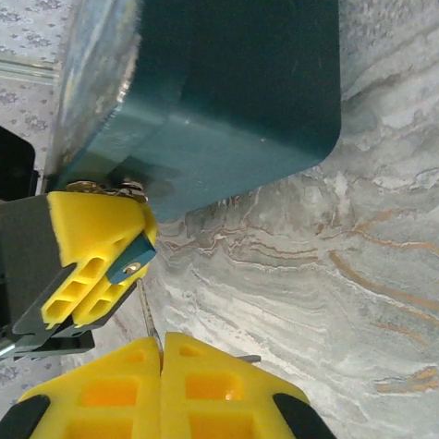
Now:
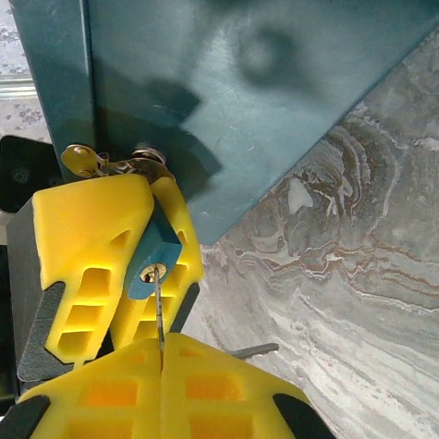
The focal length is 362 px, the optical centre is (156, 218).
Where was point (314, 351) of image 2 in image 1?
[198, 312]
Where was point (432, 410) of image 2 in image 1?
[270, 336]
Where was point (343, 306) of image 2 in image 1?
[222, 273]
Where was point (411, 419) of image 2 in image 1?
[257, 346]
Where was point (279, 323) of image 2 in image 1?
[173, 295]
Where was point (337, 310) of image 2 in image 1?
[218, 276]
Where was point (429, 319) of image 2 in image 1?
[274, 274]
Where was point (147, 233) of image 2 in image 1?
moved
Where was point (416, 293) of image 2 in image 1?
[269, 257]
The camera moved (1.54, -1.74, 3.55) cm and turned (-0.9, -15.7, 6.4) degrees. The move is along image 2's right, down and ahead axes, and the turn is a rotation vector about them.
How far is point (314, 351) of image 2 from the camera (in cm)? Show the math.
In image 1: (198, 312)
Lens distortion: small
Corrected for the turn = (198, 312) rotated by (0.9, 15.7, -6.4) degrees = (315, 302)
Shift in y = 302 - 351 = -49 px
Pixels from centre = 302 - 218 = 84 px
Depth = (focal length × move down - pixels from centre × move ahead) / shift = (362 × (-1.74) - 84 × 3.55) / (-49) = (-629.88 - 298.2) / (-49) = -928.08 / (-49) = 18.9 cm
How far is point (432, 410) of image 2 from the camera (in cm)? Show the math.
In image 1: (270, 336)
Lens distortion: small
Corrected for the turn = (270, 336) rotated by (0.9, 15.7, -6.4) degrees = (406, 325)
Shift in y = 325 - 410 = -85 px
Pixels from centre = 325 - 218 = 107 px
Depth = (focal length × move down - pixels from centre × move ahead) / shift = (362 × (-1.74) - 107 × 3.55) / (-85) = (-629.88 - 379.85) / (-85) = -1009.73 / (-85) = 11.9 cm
